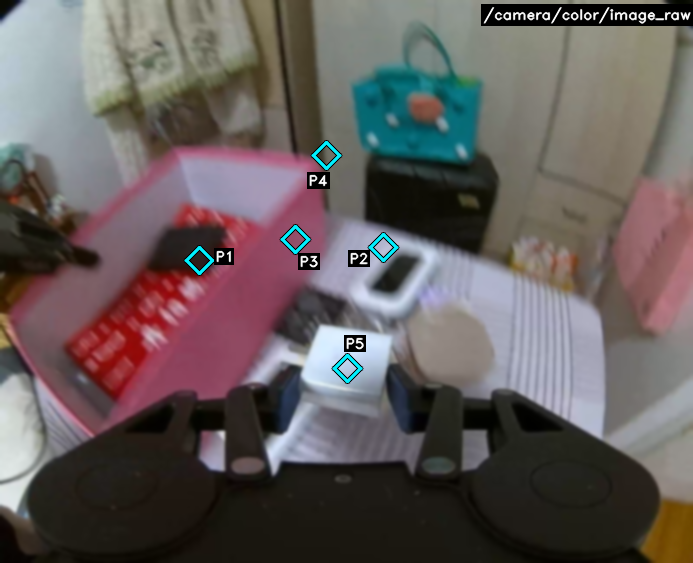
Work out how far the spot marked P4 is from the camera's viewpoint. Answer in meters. 1.060 m
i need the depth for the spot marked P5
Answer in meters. 0.129 m
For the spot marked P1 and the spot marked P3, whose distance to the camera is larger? the spot marked P1
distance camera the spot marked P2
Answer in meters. 0.378 m
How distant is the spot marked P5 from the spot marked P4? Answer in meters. 1.076 m
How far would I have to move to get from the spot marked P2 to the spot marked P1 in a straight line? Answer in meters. 0.214 m
